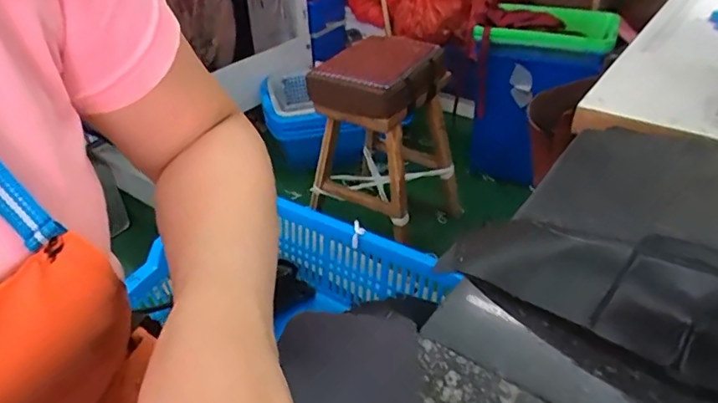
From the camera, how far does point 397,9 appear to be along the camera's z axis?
2076mm

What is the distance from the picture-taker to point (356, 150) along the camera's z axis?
5.547 feet

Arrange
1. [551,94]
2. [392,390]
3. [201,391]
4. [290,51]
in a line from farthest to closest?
1. [290,51]
2. [551,94]
3. [392,390]
4. [201,391]

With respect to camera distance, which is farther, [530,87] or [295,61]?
[295,61]

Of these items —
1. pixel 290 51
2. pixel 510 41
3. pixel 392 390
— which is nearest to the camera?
pixel 392 390

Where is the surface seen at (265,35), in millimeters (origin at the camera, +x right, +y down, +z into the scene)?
(-385, -686, 2089)

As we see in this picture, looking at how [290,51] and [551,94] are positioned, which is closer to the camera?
[551,94]

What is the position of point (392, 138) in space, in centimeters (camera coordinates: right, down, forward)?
(8.2, -15.7, 125.7)

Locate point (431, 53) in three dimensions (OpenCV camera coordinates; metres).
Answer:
(0.195, -0.400, 1.363)

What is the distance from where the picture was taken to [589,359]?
0.932 feet

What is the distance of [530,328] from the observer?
0.305m

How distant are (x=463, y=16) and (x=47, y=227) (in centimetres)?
198.3

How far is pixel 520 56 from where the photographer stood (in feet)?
5.013

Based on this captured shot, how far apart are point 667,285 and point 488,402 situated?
122 mm

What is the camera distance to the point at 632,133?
0.527m

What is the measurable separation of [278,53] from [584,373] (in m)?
2.002

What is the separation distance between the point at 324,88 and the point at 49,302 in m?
1.087

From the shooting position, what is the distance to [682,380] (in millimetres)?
258

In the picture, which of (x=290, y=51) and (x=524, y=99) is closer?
(x=524, y=99)

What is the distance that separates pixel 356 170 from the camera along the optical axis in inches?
68.17

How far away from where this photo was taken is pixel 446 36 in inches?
79.52

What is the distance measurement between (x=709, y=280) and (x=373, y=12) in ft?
6.823

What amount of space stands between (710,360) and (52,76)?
1.121 ft
